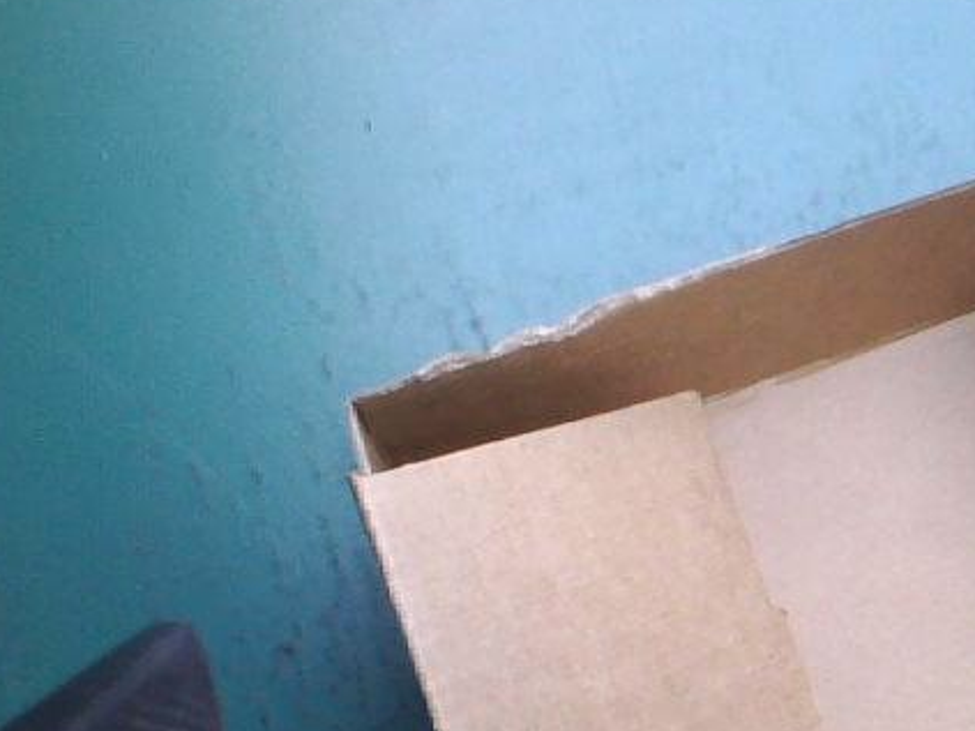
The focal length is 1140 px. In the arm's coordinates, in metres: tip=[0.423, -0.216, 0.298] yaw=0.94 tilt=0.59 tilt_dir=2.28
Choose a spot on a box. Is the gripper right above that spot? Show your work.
Box: at (588, 651)
Spot straight below the gripper: (551, 662)
Gap right in the picture ≈ 0.009 m
Gap up in the picture ≈ 0.001 m
Picture right, in the arm's axes = (cos(yaw), sin(yaw)) = (cos(0.94), sin(0.94)) = (0.590, 0.808)
Picture up, in the arm's axes = (-sin(yaw), cos(yaw)) = (-0.808, 0.590)
Move = gap right · picture right + gap up · picture up = 0.009 · (0.590, 0.808) + 0.001 · (-0.808, 0.590) = (0.005, 0.008) m
New position = tip + move = (0.423, -0.216) + (0.005, 0.008) = (0.428, -0.208) m
Distance to move = √(0.005² + 0.008²) = 0.009 m
Lined up (within 0.02 m)? 0.009 < 0.02, so yes
